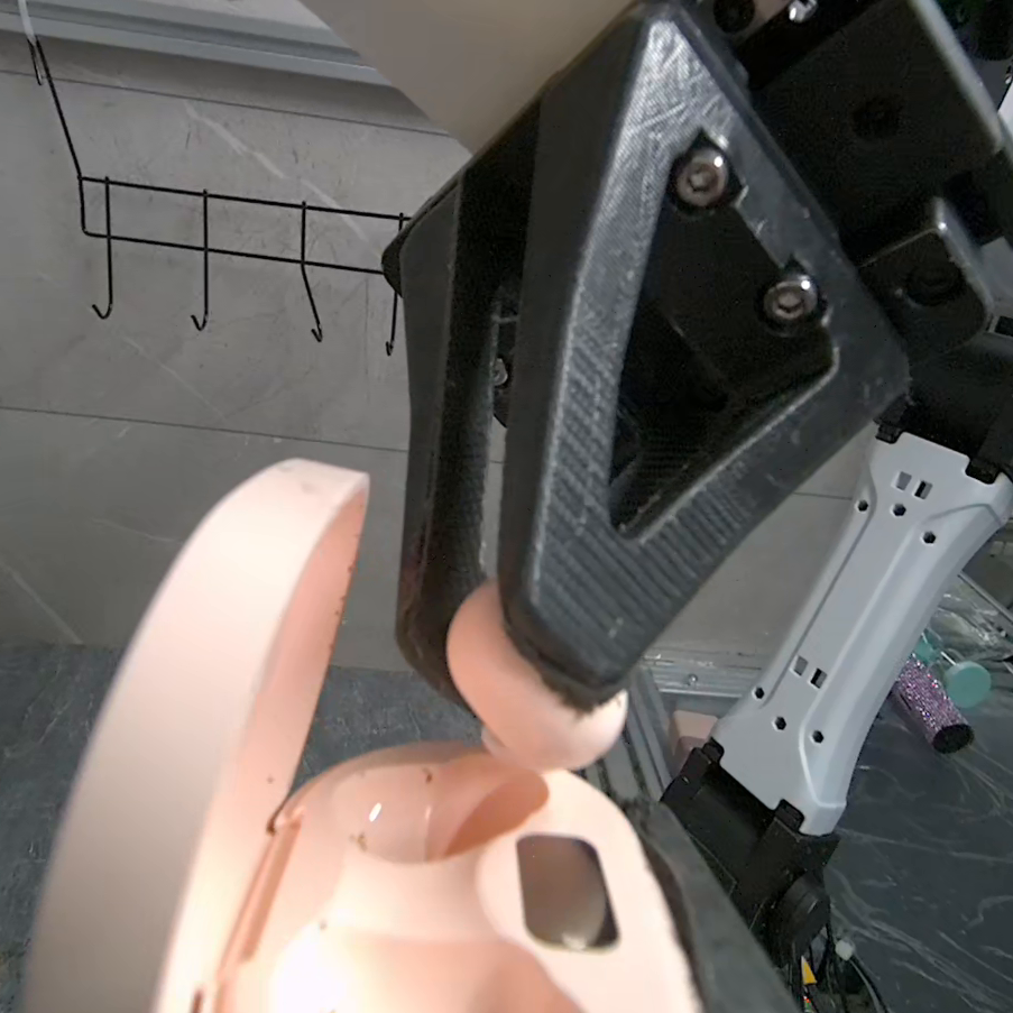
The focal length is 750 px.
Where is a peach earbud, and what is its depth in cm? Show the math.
Location: (532, 708)
Opposite edges: (451, 627), (597, 758)
Size in the image = sqrt((597 - 451)^2 + (758 - 627)^2) = 196 px
Real size: about 2.0 cm
Distance = focal length * real size / size in the image = 750 * 2.0 / 196 = 7.7 cm
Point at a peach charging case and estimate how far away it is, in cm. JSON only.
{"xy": [436, 959], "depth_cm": 6.6}
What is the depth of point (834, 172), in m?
0.113
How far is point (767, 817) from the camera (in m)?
0.397
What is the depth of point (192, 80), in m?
0.563
